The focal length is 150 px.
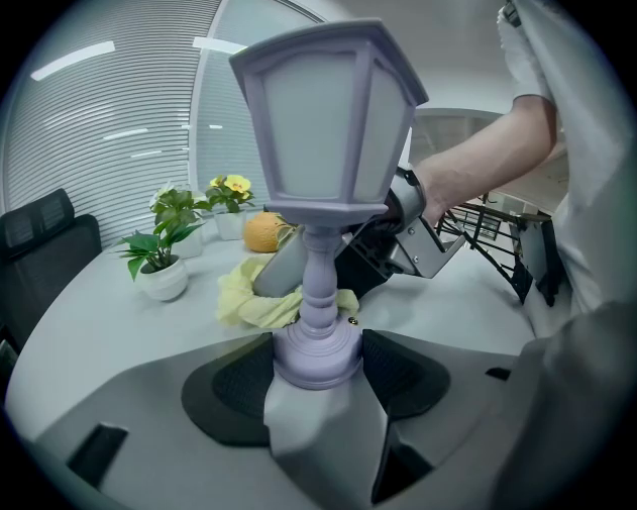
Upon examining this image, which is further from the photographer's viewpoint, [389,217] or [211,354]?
[389,217]

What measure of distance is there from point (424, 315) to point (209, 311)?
0.772ft

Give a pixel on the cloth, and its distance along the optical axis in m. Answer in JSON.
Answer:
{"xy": [250, 296], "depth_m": 0.102}

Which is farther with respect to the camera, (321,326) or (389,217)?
(389,217)

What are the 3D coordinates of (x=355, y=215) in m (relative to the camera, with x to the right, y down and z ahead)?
(0.013, -0.014, 0.053)

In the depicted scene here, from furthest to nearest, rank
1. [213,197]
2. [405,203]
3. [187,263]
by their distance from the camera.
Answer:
1. [213,197]
2. [187,263]
3. [405,203]

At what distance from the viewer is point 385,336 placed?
0.245ft

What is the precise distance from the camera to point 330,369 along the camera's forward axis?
0.080 m

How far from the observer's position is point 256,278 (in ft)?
0.345

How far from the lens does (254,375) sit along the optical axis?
6.5cm

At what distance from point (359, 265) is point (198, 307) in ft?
0.606

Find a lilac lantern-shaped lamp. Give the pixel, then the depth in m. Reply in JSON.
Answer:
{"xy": [325, 129], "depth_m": 0.035}

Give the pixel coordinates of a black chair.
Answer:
(35, 244)

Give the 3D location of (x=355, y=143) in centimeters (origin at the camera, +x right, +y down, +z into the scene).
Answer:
(1.0, -3.0, 3.6)

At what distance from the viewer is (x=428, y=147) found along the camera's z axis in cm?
119.7

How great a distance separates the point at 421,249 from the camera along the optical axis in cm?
10.6

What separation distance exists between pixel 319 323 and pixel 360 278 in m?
0.080

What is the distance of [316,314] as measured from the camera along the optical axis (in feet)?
0.289

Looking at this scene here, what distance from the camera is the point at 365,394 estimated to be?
76mm

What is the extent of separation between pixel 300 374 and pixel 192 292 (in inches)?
6.96
